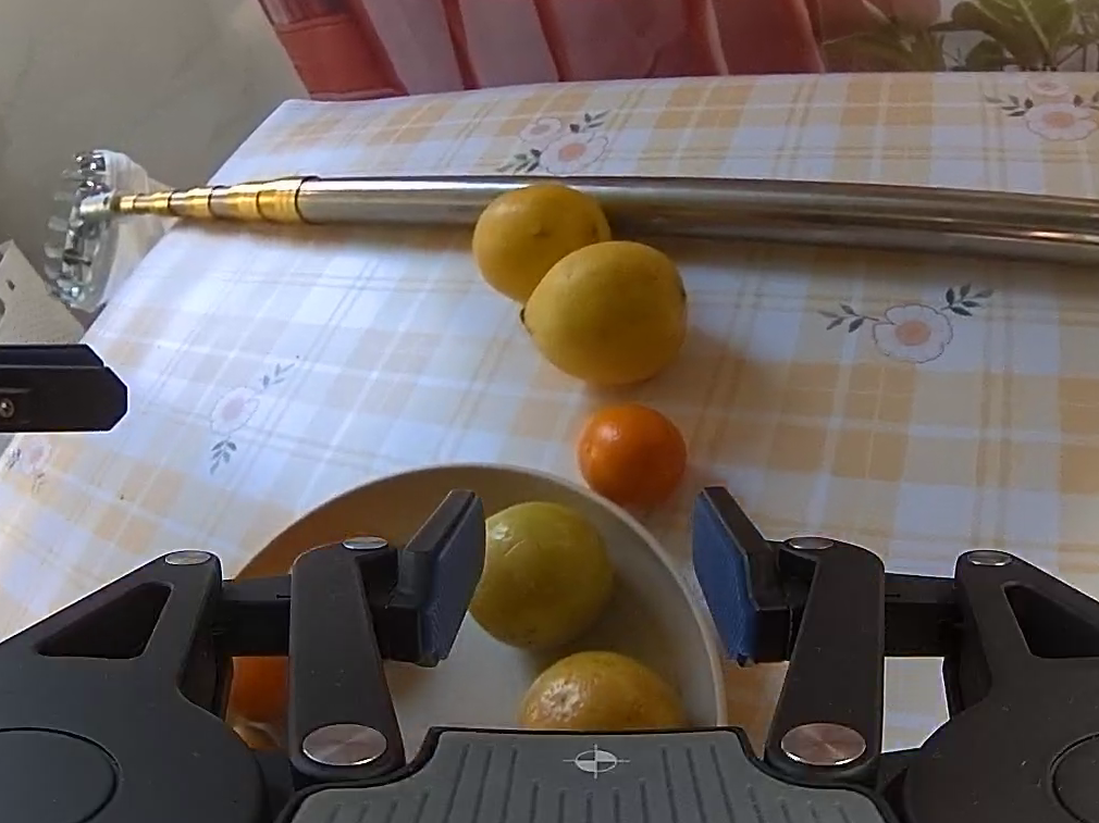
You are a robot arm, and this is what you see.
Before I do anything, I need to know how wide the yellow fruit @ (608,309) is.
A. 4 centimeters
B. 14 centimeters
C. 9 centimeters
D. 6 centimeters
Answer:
D. 6 centimeters
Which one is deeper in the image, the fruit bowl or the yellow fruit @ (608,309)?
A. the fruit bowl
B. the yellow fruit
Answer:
B. the yellow fruit
